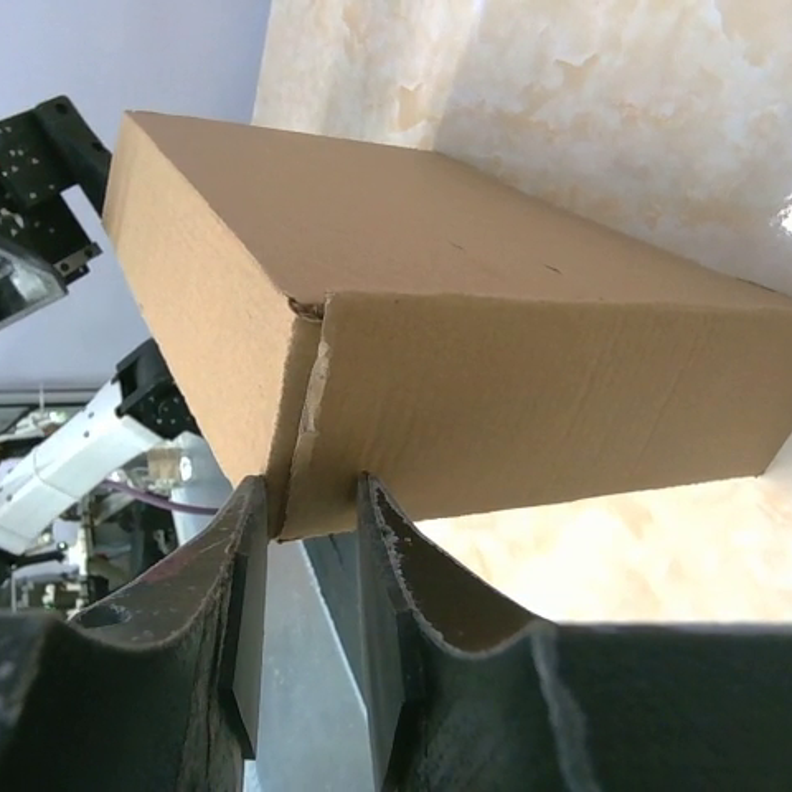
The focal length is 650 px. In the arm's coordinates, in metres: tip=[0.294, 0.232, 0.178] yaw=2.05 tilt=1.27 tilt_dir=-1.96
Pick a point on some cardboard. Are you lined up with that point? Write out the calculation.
Cardboard: pixel (362, 306)
Going straight down, the gripper lands at: (445, 478)
Offset right in the image ≈ 0.023 m (measured in the arm's xy plane; from this camera angle, the point appears left of the landing spot)
Offset up in the image ≈ 0.040 m
Image right, in the arm's axes = (cos(yaw), sin(yaw)) = (cos(2.05), sin(2.05)) = (-0.461, 0.887)
Image up, in the arm's axes = (-sin(yaw), cos(yaw)) = (-0.887, -0.461)
Move = offset right * image right + offset up * image up = 0.023 * (-0.461, 0.887) + 0.040 * (-0.887, -0.461) = (-0.046, 0.002) m
Target = tip + move = (0.294, 0.232) + (-0.046, 0.002) = (0.248, 0.234) m
Distance to move = sqrt((-0.046)^2 + 0.002^2) = 0.046 m
Lined up (within 0.02 m)? 0.046 >= 0.02, so no
